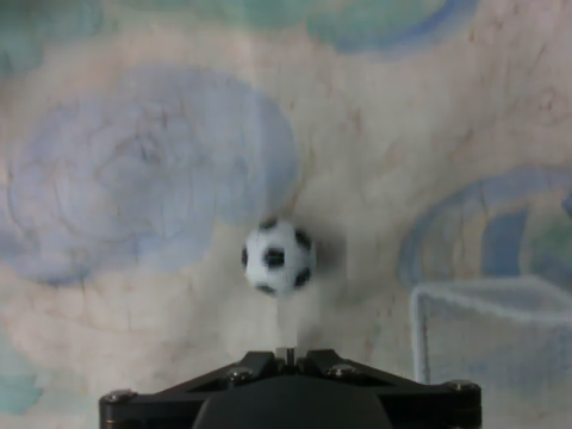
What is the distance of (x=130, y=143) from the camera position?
0.959 feet

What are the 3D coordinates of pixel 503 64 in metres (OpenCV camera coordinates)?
(0.110, -0.076, 0.270)

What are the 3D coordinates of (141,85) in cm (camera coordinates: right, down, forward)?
(-7.7, -6.9, 29.0)

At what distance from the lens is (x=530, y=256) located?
27.8 cm

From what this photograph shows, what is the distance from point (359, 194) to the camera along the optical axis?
0.283 m

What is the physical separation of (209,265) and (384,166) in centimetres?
10.8

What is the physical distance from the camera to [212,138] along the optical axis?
28.8 centimetres

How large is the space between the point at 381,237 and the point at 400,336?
55 mm

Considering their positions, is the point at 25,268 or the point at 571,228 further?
the point at 25,268

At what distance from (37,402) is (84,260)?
0.088m

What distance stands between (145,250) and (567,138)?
0.229 m

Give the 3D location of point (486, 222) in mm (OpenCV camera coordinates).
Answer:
(105, 4, 278)

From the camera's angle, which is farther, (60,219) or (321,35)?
(60,219)

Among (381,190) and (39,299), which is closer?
(381,190)

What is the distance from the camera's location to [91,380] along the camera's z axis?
0.309m

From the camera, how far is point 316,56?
0.279m

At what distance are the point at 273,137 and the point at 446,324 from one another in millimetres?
136

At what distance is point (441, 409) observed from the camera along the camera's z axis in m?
0.115

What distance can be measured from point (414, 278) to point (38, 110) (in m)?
0.222

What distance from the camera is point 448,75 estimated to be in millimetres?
273

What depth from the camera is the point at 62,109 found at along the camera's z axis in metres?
0.295
